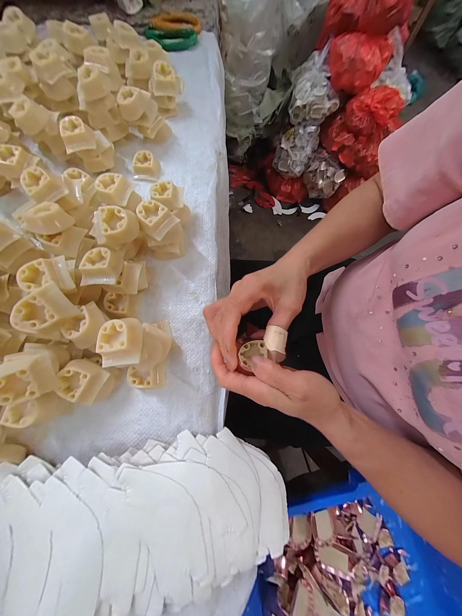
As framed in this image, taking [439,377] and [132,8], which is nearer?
[439,377]

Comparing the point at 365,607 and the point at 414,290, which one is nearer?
the point at 414,290

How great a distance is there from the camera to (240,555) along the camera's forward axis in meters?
0.200

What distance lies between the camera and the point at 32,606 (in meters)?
0.169

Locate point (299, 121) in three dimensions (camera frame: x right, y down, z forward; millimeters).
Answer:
(312, -854, 920)

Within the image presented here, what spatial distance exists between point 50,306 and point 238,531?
288 mm

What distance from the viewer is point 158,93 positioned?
0.317m

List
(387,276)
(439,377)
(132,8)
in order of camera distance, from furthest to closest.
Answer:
(132,8), (387,276), (439,377)

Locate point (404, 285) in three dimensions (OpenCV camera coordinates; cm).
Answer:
(16.5, -2.2, 19.1)

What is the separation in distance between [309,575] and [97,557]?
0.336 metres

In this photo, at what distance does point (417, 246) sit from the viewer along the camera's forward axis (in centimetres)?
18.7

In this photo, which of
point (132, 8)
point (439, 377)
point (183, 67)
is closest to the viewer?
point (439, 377)

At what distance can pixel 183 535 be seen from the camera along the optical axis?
0.630 ft

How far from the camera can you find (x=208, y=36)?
0.392 meters

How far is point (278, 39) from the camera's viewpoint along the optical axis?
2.577 ft

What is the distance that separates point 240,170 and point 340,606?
1.468 m

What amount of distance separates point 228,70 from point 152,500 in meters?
1.196

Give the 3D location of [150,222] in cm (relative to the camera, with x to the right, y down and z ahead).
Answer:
(-9.2, -9.7, 22.8)

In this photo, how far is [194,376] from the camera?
246mm

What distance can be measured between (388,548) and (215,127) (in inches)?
34.23

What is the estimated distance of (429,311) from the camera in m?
0.173

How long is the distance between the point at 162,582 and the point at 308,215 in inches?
52.12

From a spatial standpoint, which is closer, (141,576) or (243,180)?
(141,576)
